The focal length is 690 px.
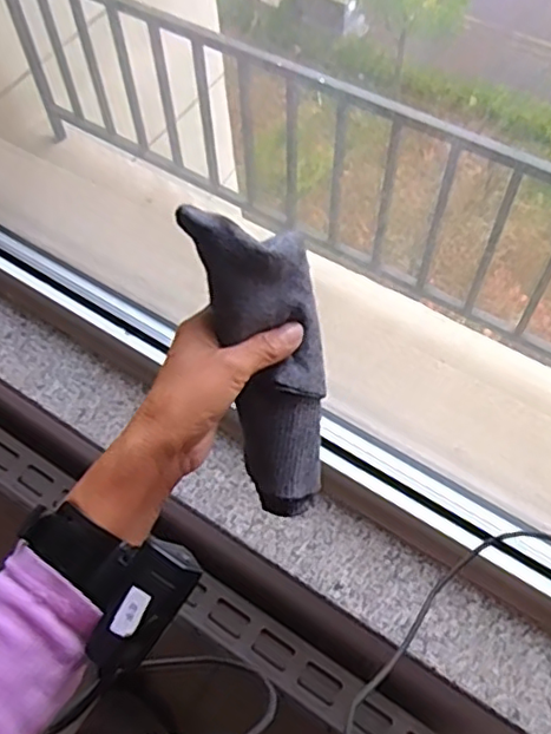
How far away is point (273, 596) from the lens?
88.3 centimetres

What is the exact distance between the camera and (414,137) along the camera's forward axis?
142.9 centimetres

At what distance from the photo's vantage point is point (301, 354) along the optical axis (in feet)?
1.482

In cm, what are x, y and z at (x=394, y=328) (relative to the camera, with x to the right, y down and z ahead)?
(15.9, -5.2, 92.5)

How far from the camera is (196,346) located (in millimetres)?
418

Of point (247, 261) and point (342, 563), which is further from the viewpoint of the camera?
point (342, 563)

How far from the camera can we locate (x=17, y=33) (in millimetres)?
1803

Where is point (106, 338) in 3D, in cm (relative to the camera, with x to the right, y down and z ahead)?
(-20.7, -3.6, 84.7)

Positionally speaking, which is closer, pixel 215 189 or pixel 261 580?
pixel 215 189

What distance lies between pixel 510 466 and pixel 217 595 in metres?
0.396

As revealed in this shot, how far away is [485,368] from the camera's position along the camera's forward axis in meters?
0.887

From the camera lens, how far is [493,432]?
2.732 feet

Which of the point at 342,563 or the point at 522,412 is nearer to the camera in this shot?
the point at 342,563

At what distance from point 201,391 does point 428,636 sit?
0.423 meters

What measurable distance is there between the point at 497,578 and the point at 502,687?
98 mm

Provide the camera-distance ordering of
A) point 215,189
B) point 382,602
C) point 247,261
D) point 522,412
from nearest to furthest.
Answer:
point 247,261 → point 215,189 → point 382,602 → point 522,412

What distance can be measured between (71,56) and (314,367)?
1727 millimetres

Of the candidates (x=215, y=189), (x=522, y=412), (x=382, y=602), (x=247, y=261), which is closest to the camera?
(x=247, y=261)

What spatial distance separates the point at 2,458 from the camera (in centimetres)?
100.1

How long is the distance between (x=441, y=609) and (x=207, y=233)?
47.8 cm

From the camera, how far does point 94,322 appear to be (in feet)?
2.829

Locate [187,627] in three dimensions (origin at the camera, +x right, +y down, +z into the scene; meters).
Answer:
(-0.110, 0.322, 0.868)

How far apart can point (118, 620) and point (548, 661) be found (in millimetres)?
478
